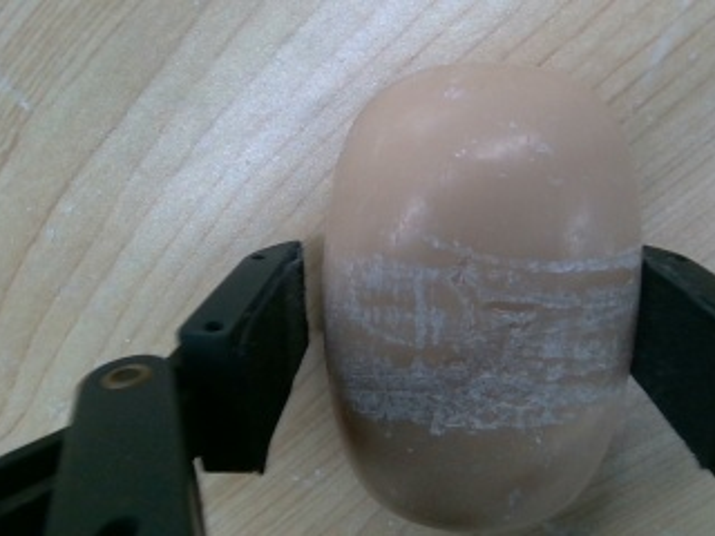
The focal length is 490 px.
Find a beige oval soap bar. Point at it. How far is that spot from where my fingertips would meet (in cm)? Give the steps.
Where the fingertips would meet: pixel (454, 276), depth: about 11.2 cm
Beige oval soap bar: pixel (481, 266), depth: about 6.8 cm
Forward = object depth - fingertip depth = 6.8 - 11.2 = -4.4 cm
Right of the fingertips: about 0.0 cm
Down from the fingertips: about -0.2 cm
Total distance = sqrt(forward^2 + right^2 + down^2) = sqrt((-4.4)^2 + 0.0^2 + (-0.2)^2) = 4.4 cm
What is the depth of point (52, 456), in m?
0.060
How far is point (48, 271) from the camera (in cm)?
10.9
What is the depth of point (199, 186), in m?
0.103
